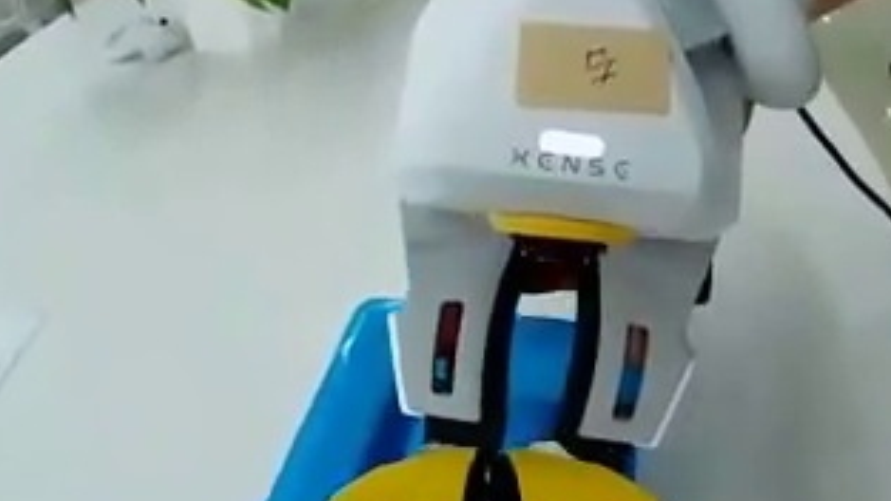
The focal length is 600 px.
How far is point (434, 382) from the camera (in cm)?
16.1
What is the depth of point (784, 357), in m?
0.27
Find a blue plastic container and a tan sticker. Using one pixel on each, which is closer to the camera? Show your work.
Blue plastic container: at (351, 431), depth ≈ 23.1 cm
Tan sticker: at (573, 64), depth ≈ 9.6 cm
Comparison: 9.6 < 23.1
Closer: tan sticker
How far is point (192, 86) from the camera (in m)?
0.57
